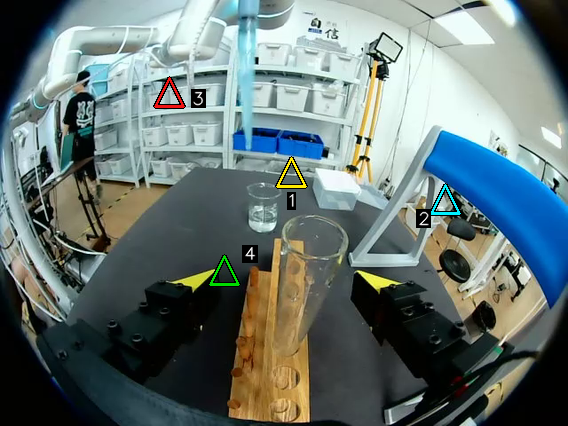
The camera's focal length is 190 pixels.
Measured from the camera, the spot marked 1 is 206 centimeters away.
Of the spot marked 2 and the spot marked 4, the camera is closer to the spot marked 4.
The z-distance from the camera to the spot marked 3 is 145 centimeters.
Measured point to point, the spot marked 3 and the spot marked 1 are 171 centimeters apart.
